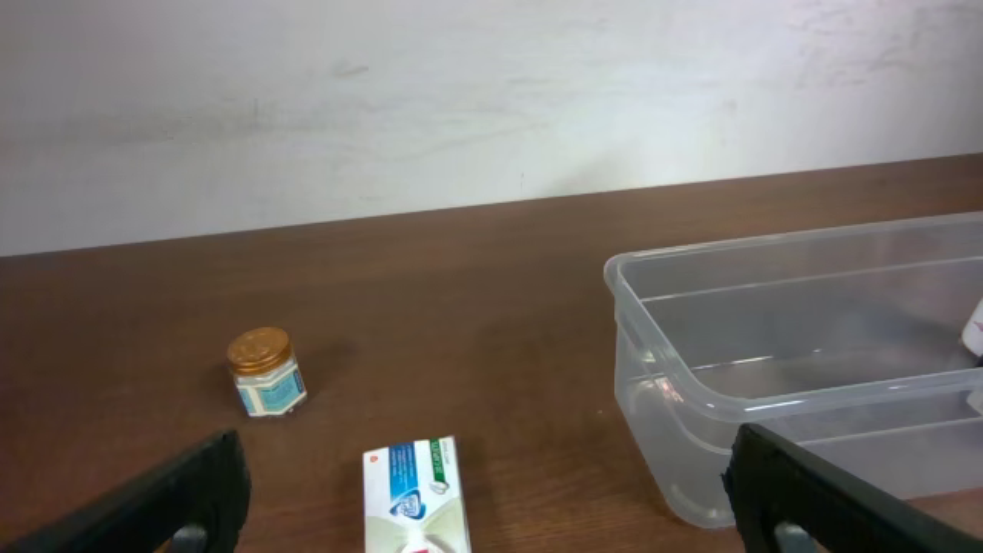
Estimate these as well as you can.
<question>Should a rope on the gold-lidded jar be pulled leftwards to centre it in the frame?</question>
<answer>no</answer>
<question>Suppose a robot drags the gold-lidded jar a little to the left. Relative to the image, is that toward the centre or away from the centre?</question>
<answer>away from the centre</answer>
